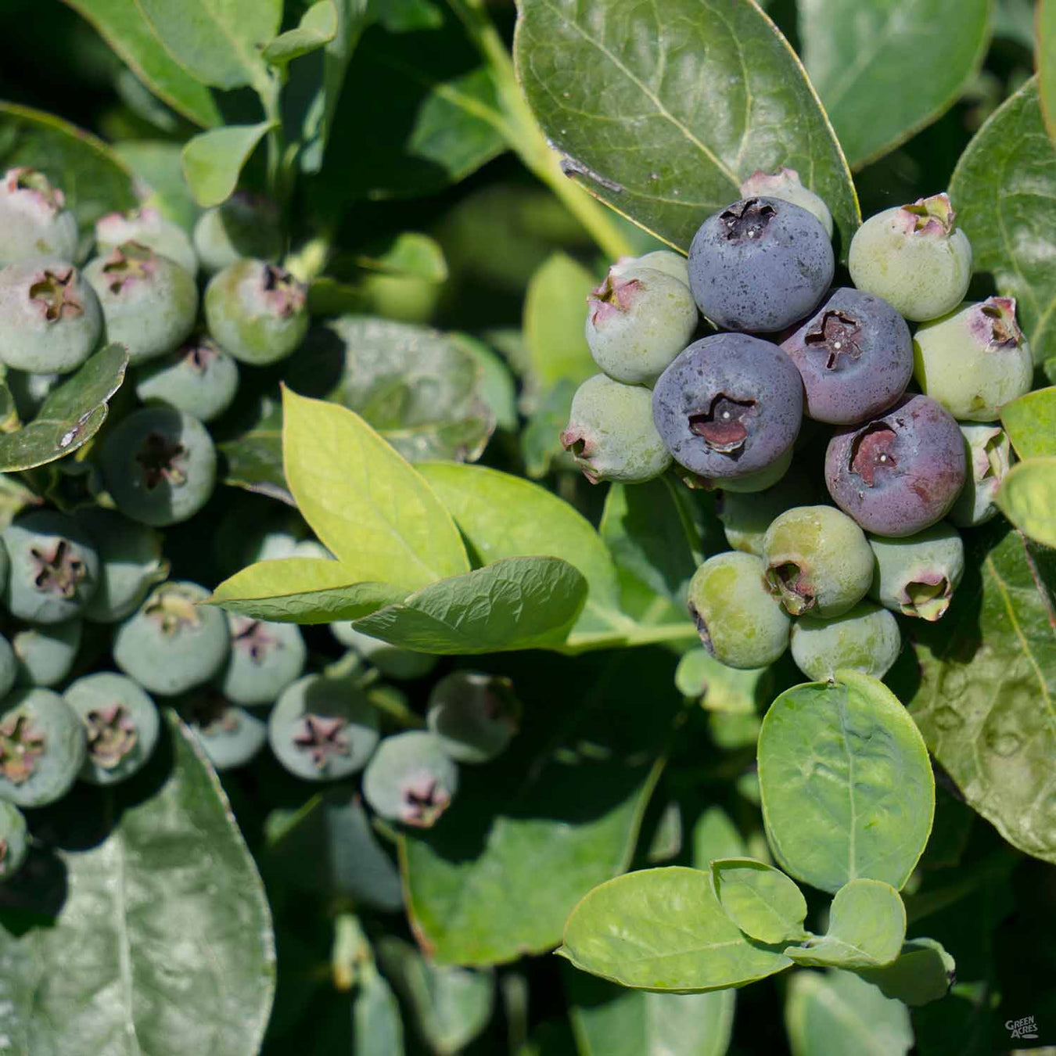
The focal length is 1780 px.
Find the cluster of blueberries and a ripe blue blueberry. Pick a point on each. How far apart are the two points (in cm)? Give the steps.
Cluster of blueberries: pixel (784, 404), depth ≈ 18.1 cm
Ripe blue blueberry: pixel (759, 265), depth ≈ 18.4 cm
Gap in the image plane ≈ 1.5 cm
Depth gap = 18.4 - 18.1 = 0.3 cm
Total distance = √(gap in the image plane² + depth gap²) = √(1.5² + 0.3²) = 1.5 cm
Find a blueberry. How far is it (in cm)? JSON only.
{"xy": [729, 406], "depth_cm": 18.0}
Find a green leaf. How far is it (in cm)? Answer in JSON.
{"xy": [486, 610], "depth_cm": 19.3}
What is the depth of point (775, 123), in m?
0.208
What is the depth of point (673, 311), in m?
0.188
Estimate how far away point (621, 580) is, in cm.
22.9
